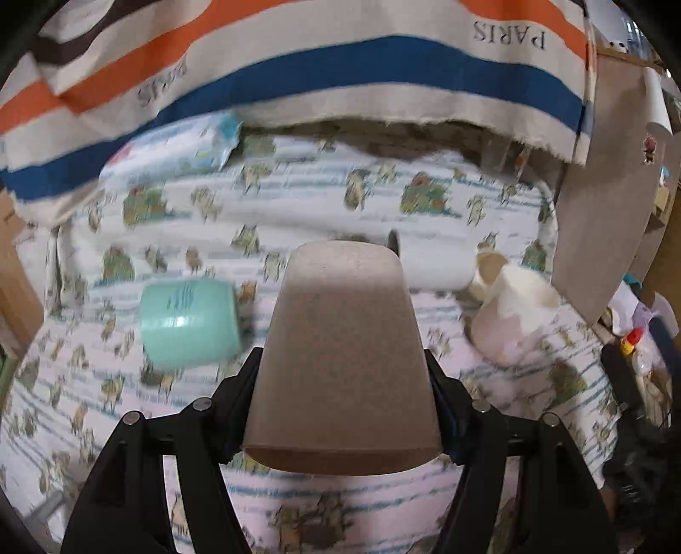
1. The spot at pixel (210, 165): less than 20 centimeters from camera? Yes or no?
no
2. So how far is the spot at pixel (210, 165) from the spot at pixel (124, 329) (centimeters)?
approx 24.9 centimeters
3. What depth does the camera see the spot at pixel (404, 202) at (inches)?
It's 13.4 inches away.
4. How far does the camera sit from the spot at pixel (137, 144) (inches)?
10.0 inches or so.
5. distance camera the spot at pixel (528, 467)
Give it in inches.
1.9 inches or so.
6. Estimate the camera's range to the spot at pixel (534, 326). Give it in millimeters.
Approximately 204 millimeters.
